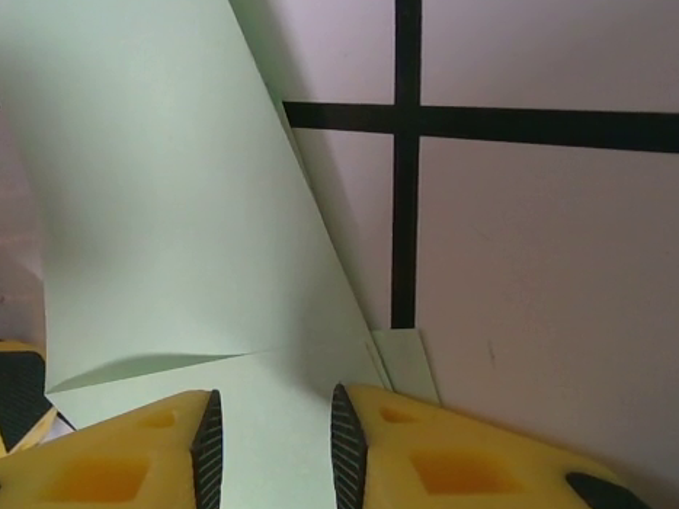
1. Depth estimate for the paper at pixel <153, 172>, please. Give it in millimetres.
118
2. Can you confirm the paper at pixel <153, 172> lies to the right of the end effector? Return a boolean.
False
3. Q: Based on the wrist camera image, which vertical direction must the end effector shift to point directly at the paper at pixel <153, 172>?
up
